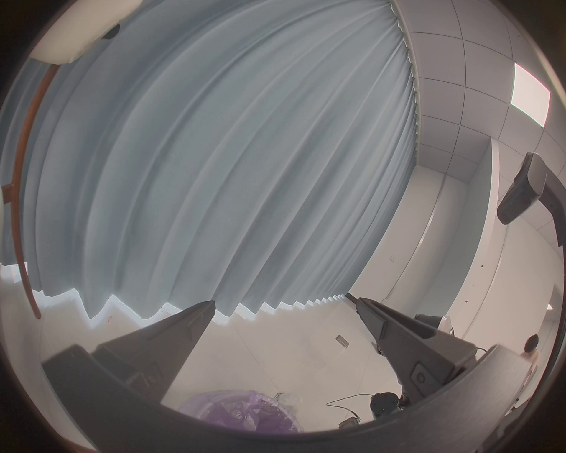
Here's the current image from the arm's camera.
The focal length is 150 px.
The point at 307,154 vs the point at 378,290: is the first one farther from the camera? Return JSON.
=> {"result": false}
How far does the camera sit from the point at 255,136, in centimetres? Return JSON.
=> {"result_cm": 47.4}
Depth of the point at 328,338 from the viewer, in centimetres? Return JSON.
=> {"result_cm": 99.4}
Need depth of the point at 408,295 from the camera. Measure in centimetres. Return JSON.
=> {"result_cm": 187.3}
